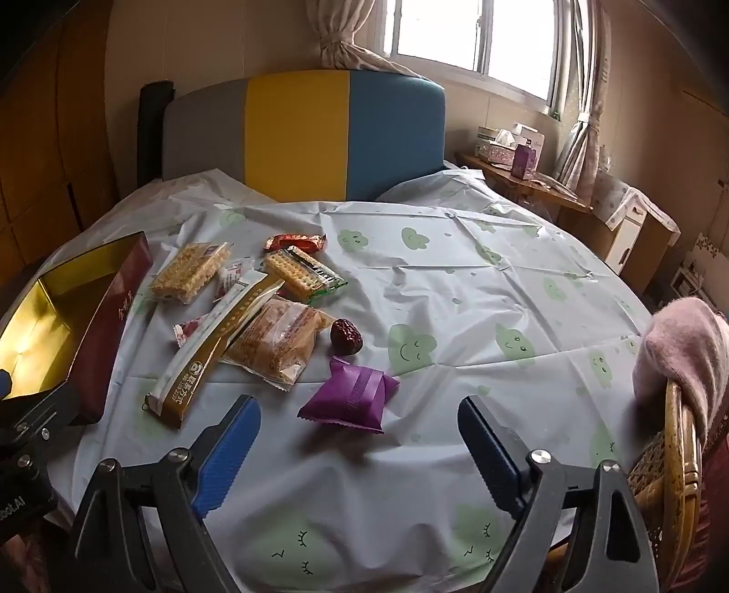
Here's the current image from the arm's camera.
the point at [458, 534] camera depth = 13 centimetres
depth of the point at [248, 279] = 27 centimetres
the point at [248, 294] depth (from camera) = 25 centimetres
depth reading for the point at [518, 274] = 37 centimetres
